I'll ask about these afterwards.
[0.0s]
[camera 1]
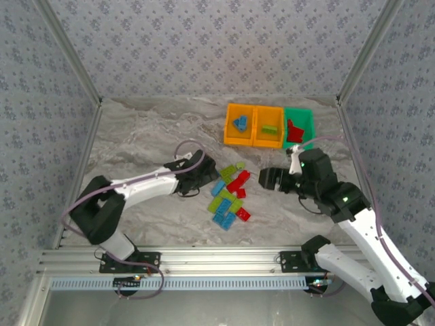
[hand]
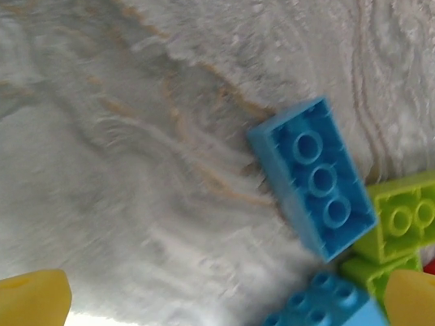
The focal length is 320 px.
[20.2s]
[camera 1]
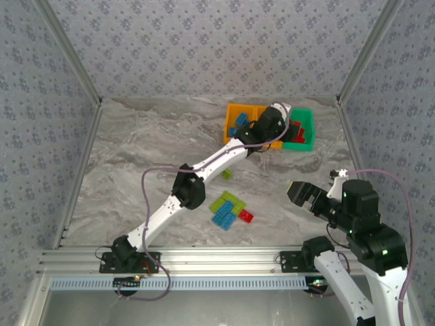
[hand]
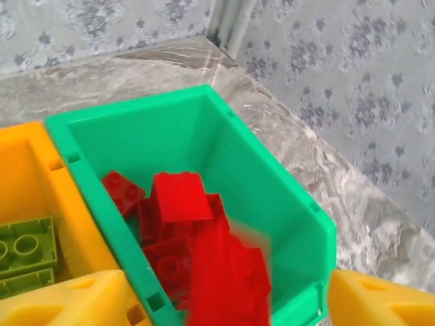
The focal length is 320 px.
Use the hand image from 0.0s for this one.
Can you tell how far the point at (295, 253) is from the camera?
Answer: approx. 15.7 cm
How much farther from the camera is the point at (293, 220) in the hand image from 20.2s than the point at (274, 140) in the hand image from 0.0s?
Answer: 7.7 cm
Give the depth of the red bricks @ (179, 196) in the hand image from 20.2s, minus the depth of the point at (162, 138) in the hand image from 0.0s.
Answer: 6.7 cm
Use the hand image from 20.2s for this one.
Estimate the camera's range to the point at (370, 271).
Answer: approx. 27.6 cm
